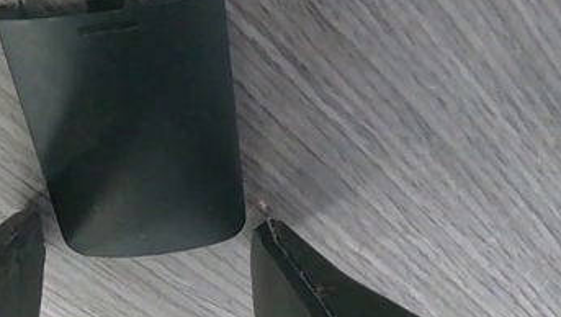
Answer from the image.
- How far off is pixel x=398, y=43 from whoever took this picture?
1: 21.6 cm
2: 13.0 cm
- 2
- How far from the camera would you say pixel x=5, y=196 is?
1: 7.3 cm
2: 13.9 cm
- 2
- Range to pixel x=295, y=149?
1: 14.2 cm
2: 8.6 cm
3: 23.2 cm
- 1
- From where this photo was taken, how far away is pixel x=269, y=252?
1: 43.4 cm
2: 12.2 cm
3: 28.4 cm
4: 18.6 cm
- 2
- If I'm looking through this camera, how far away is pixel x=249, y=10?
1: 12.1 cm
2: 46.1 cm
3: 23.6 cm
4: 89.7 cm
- 1
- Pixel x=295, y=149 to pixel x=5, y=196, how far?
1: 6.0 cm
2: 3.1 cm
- 1
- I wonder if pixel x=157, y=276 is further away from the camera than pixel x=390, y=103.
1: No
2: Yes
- 2
